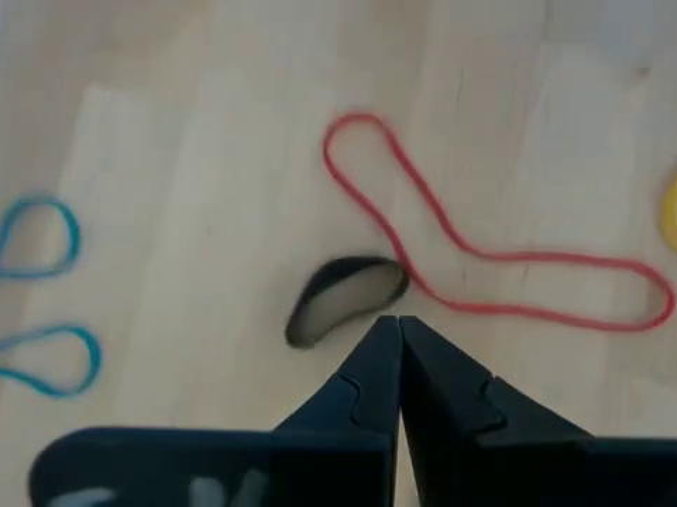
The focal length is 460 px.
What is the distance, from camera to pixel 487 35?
0.194m

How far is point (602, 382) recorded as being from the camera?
0.175 meters

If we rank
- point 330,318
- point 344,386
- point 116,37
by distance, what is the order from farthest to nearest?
point 116,37 → point 330,318 → point 344,386

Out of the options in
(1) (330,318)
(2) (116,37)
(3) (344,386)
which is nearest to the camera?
(3) (344,386)

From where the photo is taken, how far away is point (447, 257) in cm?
18.3

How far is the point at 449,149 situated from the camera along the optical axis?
189mm

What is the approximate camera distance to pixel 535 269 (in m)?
0.182

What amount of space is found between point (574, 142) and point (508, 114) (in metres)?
0.029

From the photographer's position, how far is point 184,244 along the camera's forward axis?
0.188 meters

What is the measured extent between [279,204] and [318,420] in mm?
137

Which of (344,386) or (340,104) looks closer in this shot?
(344,386)

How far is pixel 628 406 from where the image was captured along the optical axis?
0.570 ft

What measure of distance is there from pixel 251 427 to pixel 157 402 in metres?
0.039

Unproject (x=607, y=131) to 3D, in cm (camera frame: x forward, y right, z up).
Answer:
(18.7, 11.1, 5.0)

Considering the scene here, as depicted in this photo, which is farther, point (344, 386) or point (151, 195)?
point (151, 195)

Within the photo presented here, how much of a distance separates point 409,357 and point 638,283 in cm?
14.1

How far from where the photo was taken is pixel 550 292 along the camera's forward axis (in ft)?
0.591

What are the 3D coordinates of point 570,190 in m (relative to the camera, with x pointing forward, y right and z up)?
(0.185, 0.094, 0.026)

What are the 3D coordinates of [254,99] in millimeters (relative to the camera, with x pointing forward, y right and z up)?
(195, -36, 66)

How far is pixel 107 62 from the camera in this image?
19.9 centimetres

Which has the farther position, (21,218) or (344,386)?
(21,218)

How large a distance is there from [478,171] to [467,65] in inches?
1.82
